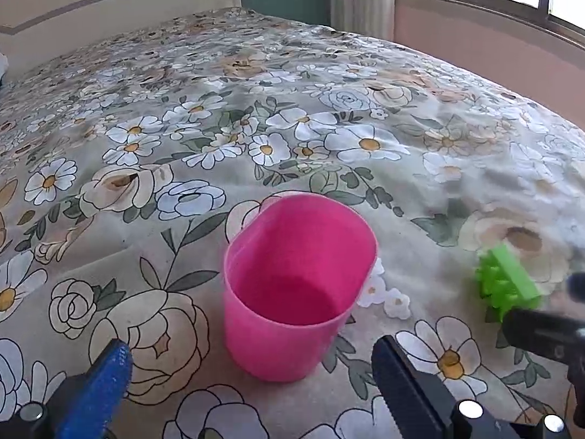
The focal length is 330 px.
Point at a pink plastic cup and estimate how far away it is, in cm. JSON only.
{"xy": [297, 284], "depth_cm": 16.5}
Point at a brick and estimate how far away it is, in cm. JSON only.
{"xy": [506, 276], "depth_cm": 14.4}
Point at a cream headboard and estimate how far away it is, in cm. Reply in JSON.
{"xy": [88, 7], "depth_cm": 107.1}
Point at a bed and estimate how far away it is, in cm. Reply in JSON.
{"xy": [197, 121], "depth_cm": 35.9}
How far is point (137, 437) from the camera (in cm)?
12.4
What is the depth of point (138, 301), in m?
0.174
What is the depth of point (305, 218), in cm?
14.2
